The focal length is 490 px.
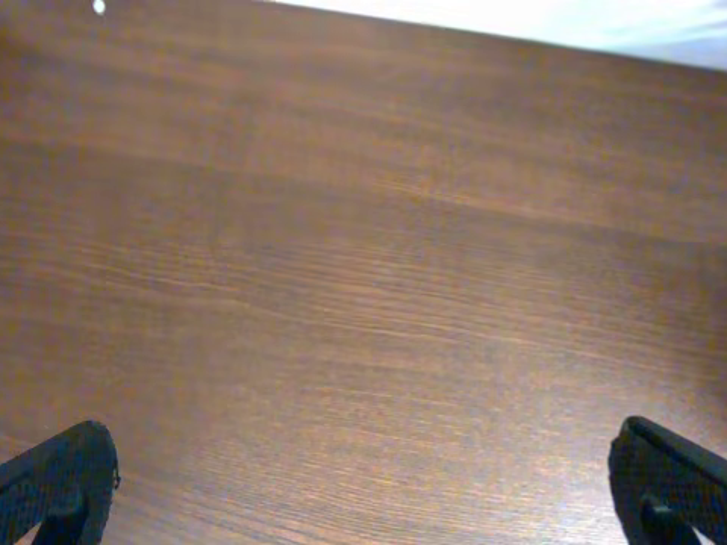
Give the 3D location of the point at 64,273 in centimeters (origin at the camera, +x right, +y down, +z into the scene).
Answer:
(-21.8, 0.1, 36.1)

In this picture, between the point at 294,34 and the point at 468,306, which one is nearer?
the point at 468,306

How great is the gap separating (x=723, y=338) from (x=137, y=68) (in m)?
0.496

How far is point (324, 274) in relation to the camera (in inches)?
14.35

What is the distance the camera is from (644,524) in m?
0.084

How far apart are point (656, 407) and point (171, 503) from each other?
13.85 inches

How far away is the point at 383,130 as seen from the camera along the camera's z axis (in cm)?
38.3

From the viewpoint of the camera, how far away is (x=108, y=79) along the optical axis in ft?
1.265

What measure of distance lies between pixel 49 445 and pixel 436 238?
1.030 ft

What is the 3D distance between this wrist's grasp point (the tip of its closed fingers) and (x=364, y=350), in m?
0.262

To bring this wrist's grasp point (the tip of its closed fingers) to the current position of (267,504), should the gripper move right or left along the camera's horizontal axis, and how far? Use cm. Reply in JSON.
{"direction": "left", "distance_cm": 6.7}

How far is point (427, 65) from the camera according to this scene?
15.44 inches

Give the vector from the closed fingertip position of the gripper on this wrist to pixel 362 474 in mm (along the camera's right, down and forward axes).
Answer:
(-1, 107, 248)

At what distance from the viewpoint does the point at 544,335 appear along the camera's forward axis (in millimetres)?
360

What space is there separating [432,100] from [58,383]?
0.347 metres

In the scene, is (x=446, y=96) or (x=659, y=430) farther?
(x=446, y=96)

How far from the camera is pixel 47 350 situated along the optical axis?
0.353 meters

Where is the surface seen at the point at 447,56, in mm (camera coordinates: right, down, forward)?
(68, -174, 394)

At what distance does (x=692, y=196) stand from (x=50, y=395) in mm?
503

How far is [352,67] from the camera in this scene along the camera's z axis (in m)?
0.391

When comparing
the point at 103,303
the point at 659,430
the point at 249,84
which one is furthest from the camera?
the point at 249,84

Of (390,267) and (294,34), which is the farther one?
(294,34)

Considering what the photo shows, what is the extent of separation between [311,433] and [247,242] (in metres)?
0.145

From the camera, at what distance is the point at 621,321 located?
1.191ft

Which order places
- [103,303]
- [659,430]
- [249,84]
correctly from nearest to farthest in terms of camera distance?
[659,430]
[103,303]
[249,84]

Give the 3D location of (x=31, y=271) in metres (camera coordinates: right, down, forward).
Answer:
(-0.242, -0.001, 0.361)

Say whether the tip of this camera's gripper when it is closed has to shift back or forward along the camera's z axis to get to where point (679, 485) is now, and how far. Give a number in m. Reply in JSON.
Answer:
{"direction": "back", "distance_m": 0.020}
